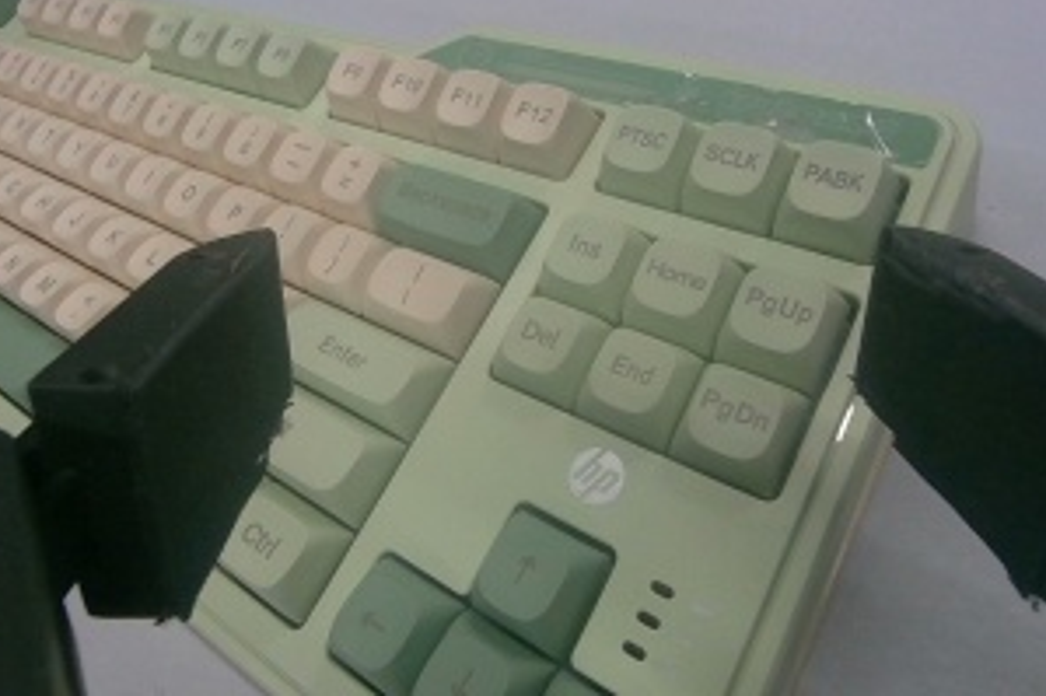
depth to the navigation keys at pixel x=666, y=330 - 137mm.
